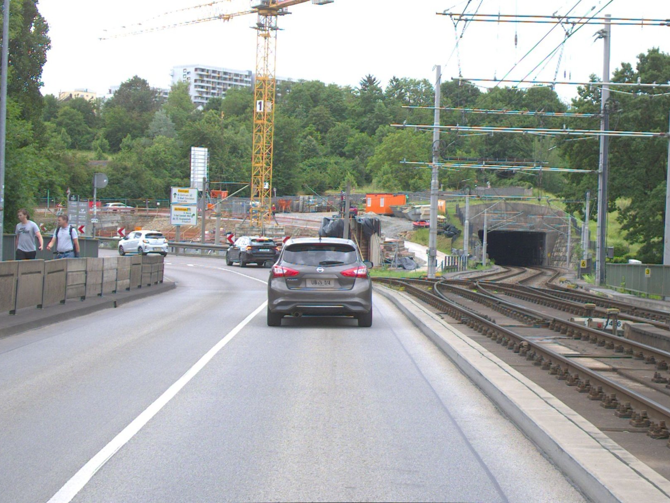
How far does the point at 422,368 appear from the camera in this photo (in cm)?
1664

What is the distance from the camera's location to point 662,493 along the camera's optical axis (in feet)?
25.6

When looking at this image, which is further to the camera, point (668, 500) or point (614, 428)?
point (614, 428)

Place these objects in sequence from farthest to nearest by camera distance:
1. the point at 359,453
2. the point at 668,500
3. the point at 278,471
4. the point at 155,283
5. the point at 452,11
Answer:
the point at 452,11, the point at 155,283, the point at 359,453, the point at 278,471, the point at 668,500

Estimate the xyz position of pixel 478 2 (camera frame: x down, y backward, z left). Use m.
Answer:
(-7.41, -42.89, -4.30)

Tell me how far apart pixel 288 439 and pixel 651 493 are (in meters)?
3.43

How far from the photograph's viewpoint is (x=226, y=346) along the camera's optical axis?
64.0 feet

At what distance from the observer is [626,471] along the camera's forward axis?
8.56 m

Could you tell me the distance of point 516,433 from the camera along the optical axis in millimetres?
11178

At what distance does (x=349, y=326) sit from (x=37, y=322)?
547 centimetres

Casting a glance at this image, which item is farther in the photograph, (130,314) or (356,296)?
(130,314)

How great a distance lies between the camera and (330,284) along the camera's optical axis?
75.8 ft

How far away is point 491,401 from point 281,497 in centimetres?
530

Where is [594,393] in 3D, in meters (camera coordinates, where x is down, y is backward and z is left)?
(1.41, -14.36, -2.60)

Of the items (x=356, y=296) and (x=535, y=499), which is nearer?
(x=535, y=499)

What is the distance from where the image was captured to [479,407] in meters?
12.8

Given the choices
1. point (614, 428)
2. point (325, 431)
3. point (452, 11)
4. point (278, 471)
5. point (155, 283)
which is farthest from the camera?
point (452, 11)

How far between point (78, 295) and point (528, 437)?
1686 centimetres

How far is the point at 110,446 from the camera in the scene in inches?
395

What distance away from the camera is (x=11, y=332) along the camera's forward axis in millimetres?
19584

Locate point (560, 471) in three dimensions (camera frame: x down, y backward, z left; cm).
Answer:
(142, -930, -147)

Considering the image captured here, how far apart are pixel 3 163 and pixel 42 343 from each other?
13.8 metres

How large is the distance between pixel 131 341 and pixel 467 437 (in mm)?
10045
